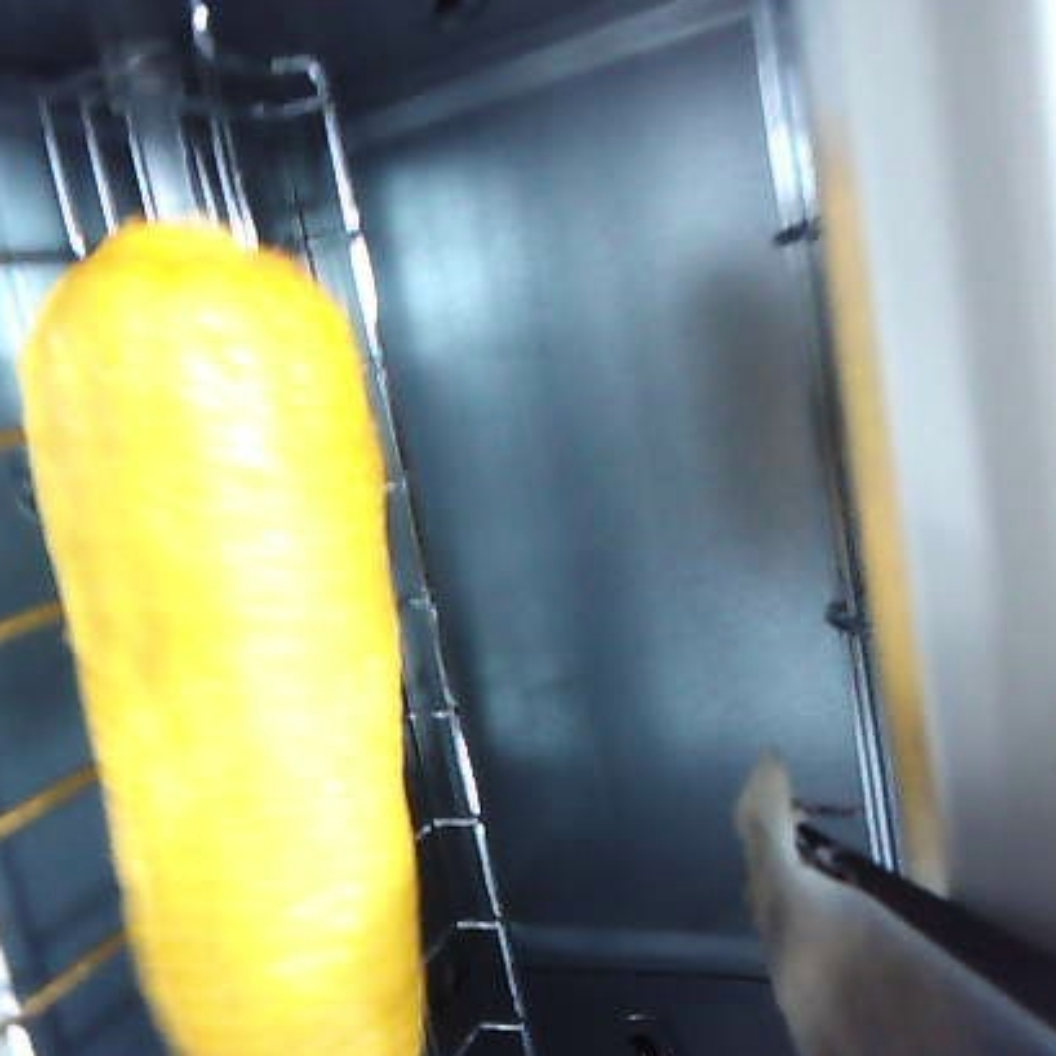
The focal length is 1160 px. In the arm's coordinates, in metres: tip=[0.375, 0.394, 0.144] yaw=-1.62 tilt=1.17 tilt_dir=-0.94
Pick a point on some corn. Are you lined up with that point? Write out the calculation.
Corn: pixel (231, 719)
Where the gripper would land if lowered vertically: (365, 833)
Gap right in the image ~ -0.015 m
Gap up in the image ~ 0.011 m
Image right, in the arm's axes = (cos(yaw), sin(yaw)) = (cos(-1.62), sin(-1.62)) = (-0.049, -0.999)
Image up, in the arm's axes = (-sin(yaw), cos(yaw)) = (0.999, -0.049)
Move = gap right * image right + gap up * image up = -0.015 * (-0.049, -0.999) + 0.011 * (0.999, -0.049) = (0.012, 0.014) m
Goal = tip + move = (0.375, 0.394) + (0.012, 0.014) = (0.387, 0.408) m
Distance to move = sqrt(0.012**2 + 0.014**2) = 0.018 m
Lined up (within 0.02 m)? 0.018 < 0.02, so yes
